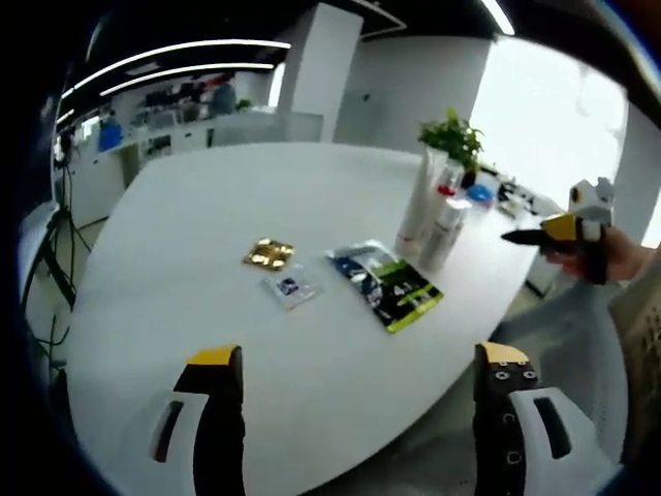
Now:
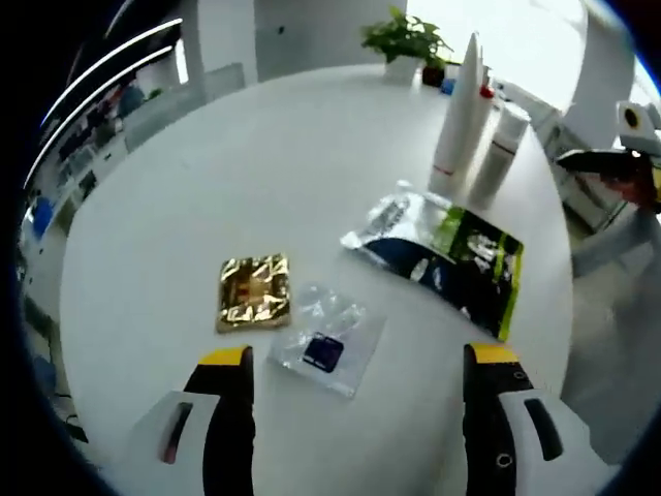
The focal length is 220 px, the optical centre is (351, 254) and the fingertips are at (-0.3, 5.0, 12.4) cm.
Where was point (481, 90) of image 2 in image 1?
[440, 187]
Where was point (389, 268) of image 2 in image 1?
[343, 272]
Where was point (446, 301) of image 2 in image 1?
[364, 297]
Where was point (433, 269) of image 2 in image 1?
[366, 281]
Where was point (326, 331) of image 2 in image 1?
[294, 279]
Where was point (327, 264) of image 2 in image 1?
[313, 258]
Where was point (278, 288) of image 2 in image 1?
[284, 258]
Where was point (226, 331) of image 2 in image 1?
[249, 263]
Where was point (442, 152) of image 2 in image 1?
[403, 224]
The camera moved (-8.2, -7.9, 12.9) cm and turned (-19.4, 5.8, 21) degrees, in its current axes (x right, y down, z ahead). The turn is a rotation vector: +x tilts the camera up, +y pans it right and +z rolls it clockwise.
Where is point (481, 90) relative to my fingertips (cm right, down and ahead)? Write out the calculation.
Match in image 1: (440, 187)
Lens distortion: too large to triangulate
Depth ≈ 15.0 cm
Right of the camera ≈ 13.6 cm
Down from the camera ≈ -17.1 cm
Offset = (right, down, depth) − fingertips = (13.6, -17.1, 15.0) − (-0.3, 5.0, 12.4) = (13.9, -22.1, 2.6) cm
Between the fingers? no
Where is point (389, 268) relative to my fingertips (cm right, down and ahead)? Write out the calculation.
Match in image 1: (343, 272)
Lens distortion: small
Without the rotation = (343, 272) rotated by (19.4, -5.8, -21) degrees = (314, 204)
Parallax in x = 314 − 389 = -75 px
Pixels from centre = 314 − 351 = -37 px
Depth = (focal length × move right − pixels from centre × move ahead) / parallax = (220 × (-8.2) − (-37) × 12.9) / (-75) = (-1804 − (-477.3)) / (-75) = -1326.7 / (-75) = 17.7 cm
Right of the camera = (x − centre x) × depth / focal length = (389 − 351) × 17.7 / 220 = 3.1 cm
Down from the camera = (y − centre y) × depth / focal length = (268 − 254) × 17.7 / 220 = 1.1 cm
Offset = (right, down, depth) − fingertips = (3.1, 1.1, 17.7) − (-0.3, 5.0, 12.4) = (3.4, -3.9, 5.3) cm
Between the fingers? no
